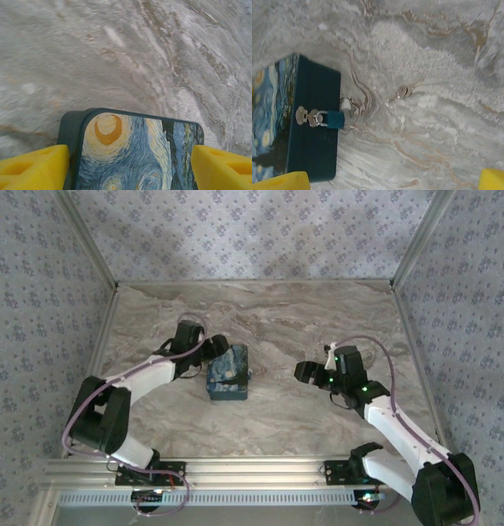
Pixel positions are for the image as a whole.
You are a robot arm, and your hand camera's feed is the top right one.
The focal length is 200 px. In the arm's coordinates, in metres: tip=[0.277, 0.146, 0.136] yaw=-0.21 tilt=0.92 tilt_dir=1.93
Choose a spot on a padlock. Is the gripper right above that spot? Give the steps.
Padlock: at (335, 118)
Where the gripper would land: (470, 171)
Error right in the image ≈ -0.168 m
Error up in the image ≈ 0.070 m
Image right, in the arm's axes = (cos(yaw), sin(yaw)) = (cos(-0.21), sin(-0.21)) = (0.978, -0.208)
Image up, in the arm's axes = (-sin(yaw), cos(yaw)) = (0.208, 0.978)
Move = error right × image right + error up × image up = -0.168 × (0.978, -0.208) + 0.070 × (0.208, 0.978) = (-0.150, 0.103) m
Goal = tip + move = (0.277, 0.146) + (-0.150, 0.103) = (0.127, 0.249) m
Length of the move = √((-0.150)² + 0.103²) = 0.182 m
Lined up (within 0.02 m)? 0.182 ≥ 0.02, so no
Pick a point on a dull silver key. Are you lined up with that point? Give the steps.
Dull silver key: at (403, 91)
Where the gripper would land: (470, 171)
Error right in the image ≈ -0.067 m
Error up in the image ≈ 0.093 m
Image right, in the arm's axes = (cos(yaw), sin(yaw)) = (cos(-0.21), sin(-0.21)) = (0.978, -0.208)
Image up, in the arm's axes = (-sin(yaw), cos(yaw)) = (0.208, 0.978)
Move = error right × image right + error up × image up = -0.067 × (0.978, -0.208) + 0.093 × (0.208, 0.978) = (-0.046, 0.105) m
Goal = tip + move = (0.277, 0.146) + (-0.046, 0.105) = (0.231, 0.251) m
Length of the move = √((-0.046)² + 0.105²) = 0.115 m
Lined up (within 0.02 m)? 0.115 ≥ 0.02, so no
